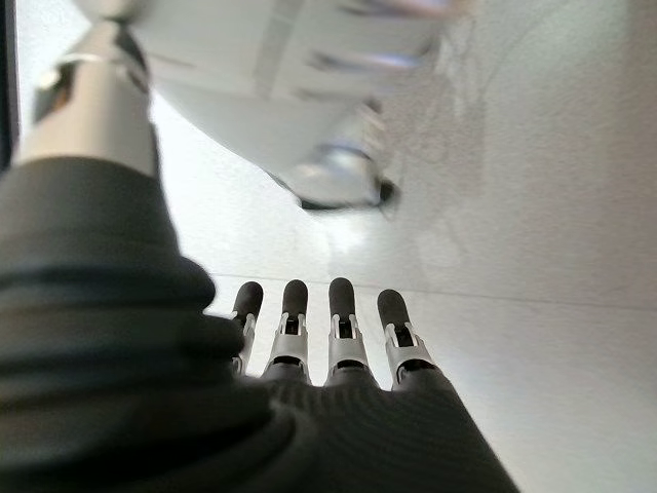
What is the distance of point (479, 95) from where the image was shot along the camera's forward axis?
39.3 centimetres

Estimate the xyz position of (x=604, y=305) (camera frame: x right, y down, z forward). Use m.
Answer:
(0.349, 0.092, 0.388)

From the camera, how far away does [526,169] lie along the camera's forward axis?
15.61 inches

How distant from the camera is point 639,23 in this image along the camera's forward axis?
1.207 ft

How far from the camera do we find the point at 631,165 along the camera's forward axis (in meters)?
0.383

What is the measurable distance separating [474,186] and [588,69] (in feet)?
0.590

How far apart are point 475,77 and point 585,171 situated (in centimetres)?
17.0

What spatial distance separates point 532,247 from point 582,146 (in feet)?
0.429

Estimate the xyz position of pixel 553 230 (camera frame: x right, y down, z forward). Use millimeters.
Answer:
(296, 4, 395)

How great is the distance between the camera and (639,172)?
382 millimetres

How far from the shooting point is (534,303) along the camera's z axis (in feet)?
1.298

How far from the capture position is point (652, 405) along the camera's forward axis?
1.263 ft

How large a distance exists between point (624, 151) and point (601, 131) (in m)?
0.034

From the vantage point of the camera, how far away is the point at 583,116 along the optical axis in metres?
0.388

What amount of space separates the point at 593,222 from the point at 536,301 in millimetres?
114

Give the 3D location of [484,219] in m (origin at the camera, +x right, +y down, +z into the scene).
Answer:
(0.217, -0.010, 0.398)

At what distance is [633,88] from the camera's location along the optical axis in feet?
1.238
